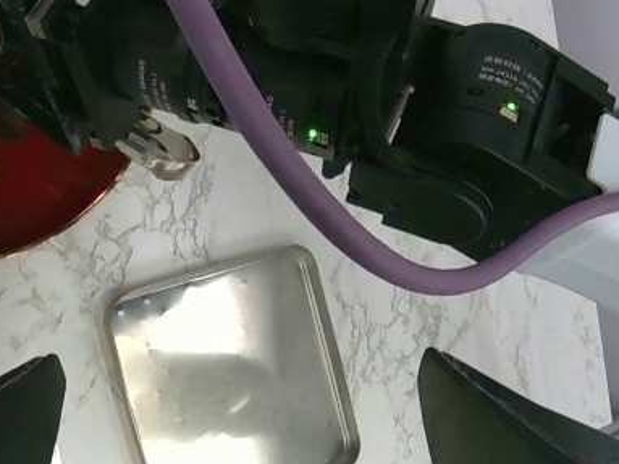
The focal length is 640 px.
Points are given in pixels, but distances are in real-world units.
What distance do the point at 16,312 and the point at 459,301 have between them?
435 millimetres

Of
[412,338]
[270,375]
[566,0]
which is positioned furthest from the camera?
[566,0]

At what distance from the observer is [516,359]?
70.0 centimetres

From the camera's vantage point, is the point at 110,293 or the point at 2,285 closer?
the point at 2,285

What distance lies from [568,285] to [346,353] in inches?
11.04

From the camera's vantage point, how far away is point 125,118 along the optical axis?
30.0 centimetres

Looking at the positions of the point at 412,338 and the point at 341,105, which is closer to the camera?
the point at 341,105

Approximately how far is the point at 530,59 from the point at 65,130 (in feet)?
0.67

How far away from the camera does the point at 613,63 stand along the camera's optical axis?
874 millimetres

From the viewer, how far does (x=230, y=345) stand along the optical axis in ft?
1.49

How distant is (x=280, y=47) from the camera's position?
0.23 m

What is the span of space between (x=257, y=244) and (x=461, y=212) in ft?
0.88

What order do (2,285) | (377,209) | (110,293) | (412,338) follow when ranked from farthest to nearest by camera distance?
(412,338), (110,293), (2,285), (377,209)

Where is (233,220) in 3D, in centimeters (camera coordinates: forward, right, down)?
(47.5, -5.8, -0.8)

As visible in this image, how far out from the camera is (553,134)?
25.1 centimetres

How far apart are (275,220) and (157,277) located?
11.6cm

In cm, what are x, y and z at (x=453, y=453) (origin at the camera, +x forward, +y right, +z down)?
(12.5, 2.8, 4.4)

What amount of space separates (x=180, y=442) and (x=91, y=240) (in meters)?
0.15

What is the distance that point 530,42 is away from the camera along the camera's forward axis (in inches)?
10.20

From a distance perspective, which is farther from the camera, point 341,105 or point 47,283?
point 47,283

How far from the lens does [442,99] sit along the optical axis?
243 mm

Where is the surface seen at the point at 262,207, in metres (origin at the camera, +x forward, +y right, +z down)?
(0.497, -0.037, -0.018)

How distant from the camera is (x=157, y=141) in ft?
1.10
